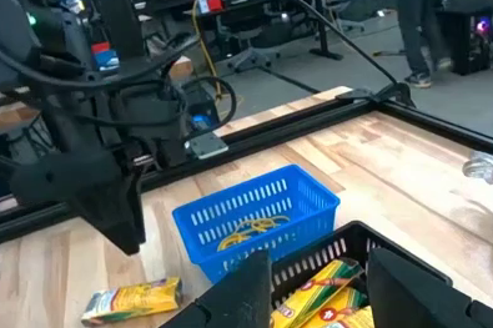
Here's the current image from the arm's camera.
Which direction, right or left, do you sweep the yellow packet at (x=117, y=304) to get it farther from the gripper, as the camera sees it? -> left
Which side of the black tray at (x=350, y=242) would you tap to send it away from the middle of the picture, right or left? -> left
